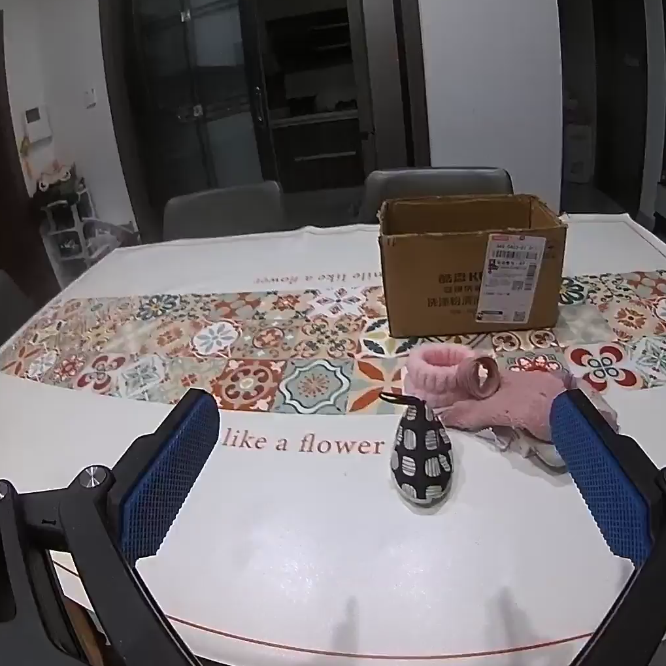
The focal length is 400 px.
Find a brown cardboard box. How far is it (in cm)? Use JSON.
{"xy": [434, 242], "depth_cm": 47.0}
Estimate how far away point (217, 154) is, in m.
1.82
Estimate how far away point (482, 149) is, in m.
1.62
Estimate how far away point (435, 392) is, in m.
0.41
